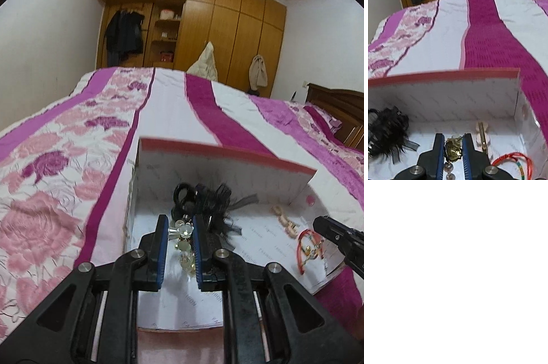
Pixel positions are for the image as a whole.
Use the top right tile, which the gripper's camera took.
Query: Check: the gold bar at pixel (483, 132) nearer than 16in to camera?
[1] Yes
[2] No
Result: [1]
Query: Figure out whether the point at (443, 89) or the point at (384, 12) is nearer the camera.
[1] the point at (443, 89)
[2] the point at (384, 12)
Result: [1]
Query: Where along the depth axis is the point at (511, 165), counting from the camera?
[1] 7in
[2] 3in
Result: [1]
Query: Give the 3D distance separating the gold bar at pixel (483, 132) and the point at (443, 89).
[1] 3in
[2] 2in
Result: [1]
